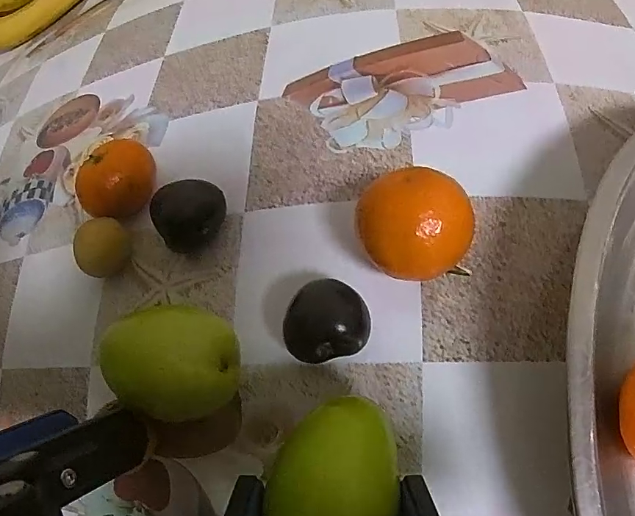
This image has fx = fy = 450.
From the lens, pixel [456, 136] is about 171 millimetres away.
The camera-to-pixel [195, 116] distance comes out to 211 millimetres.
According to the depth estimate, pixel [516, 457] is 119 millimetres from the camera.
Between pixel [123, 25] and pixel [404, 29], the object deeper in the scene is pixel [123, 25].
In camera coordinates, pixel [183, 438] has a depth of 146 millimetres.
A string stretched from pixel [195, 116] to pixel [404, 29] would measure 111 millimetres.
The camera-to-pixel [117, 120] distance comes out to 229 millimetres.
